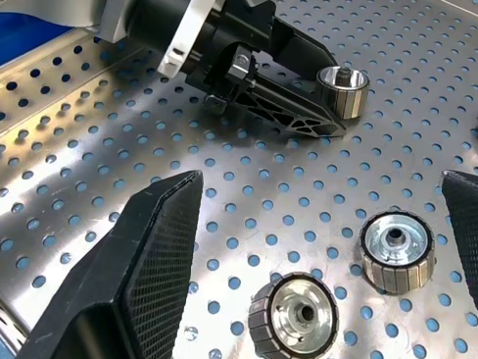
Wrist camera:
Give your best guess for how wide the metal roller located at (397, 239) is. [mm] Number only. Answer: 32
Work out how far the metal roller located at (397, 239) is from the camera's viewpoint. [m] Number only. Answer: 0.184
